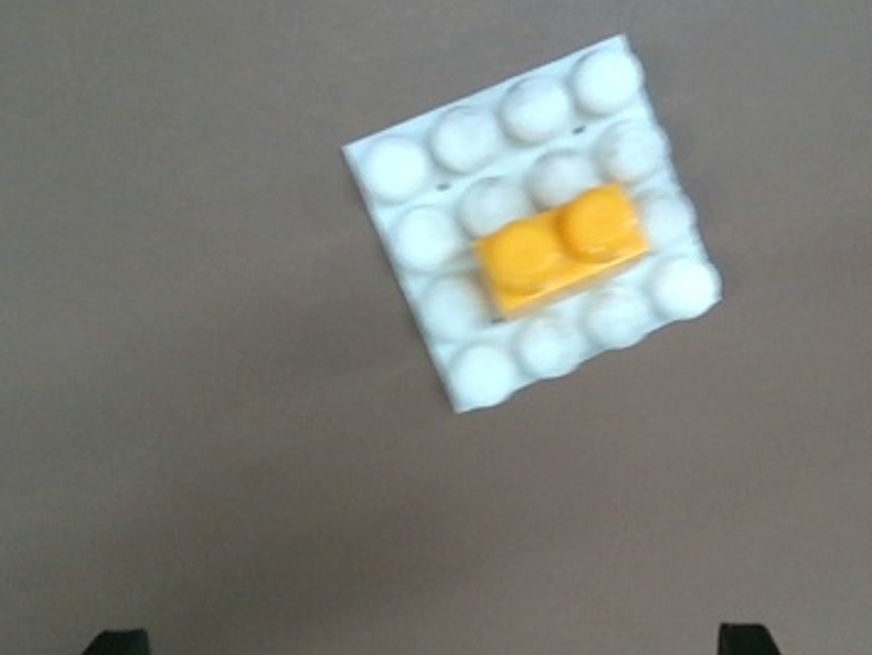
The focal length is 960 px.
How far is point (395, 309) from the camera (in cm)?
42.0
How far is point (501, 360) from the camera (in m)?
0.408
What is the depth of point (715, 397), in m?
0.447
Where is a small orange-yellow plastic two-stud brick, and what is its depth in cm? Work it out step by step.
Pixel: (550, 254)
Edge pixels: (485, 281), (637, 217)
Span in the image = √((637 - 485)² + (281 - 217)²) = 165 px
Real span ≈ 6.2 cm
Depth = focal length × real span / span in the image = 960 × 6.2 / 165 = 36.1 cm
